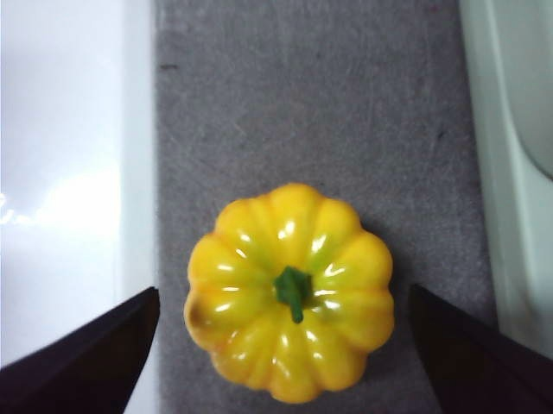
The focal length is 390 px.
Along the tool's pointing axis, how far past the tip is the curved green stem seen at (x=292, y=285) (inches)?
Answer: ~0.4 inches
